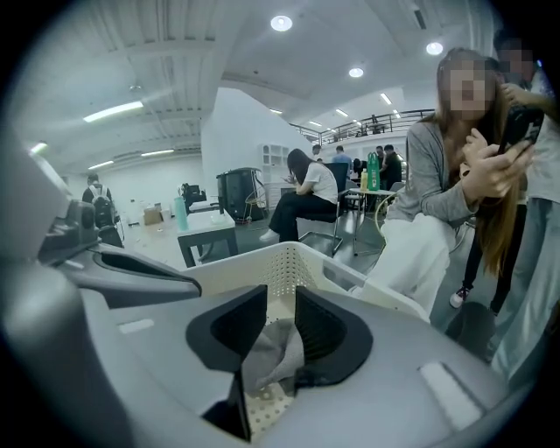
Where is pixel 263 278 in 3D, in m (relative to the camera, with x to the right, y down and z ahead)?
(-0.036, 0.110, 0.248)

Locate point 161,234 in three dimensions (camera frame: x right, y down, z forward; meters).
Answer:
(-3.248, 0.302, 2.828)

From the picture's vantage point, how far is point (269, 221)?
2.50m

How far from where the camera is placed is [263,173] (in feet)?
11.60

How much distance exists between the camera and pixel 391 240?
44.4 cm

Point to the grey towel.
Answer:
(272,361)

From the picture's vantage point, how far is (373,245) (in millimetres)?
1441

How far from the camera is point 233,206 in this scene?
2.55 m

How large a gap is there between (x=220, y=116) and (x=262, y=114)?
1.26m

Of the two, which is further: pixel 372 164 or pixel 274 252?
pixel 372 164

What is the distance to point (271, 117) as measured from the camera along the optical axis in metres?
3.33

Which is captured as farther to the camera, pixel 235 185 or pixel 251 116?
pixel 251 116

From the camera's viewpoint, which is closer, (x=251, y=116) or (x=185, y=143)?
(x=251, y=116)

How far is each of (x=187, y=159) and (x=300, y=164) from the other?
5.05 metres

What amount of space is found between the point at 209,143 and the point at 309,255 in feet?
10.43

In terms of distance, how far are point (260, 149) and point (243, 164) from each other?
2.200ft

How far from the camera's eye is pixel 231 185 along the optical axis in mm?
2448

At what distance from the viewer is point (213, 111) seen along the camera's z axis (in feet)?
7.58
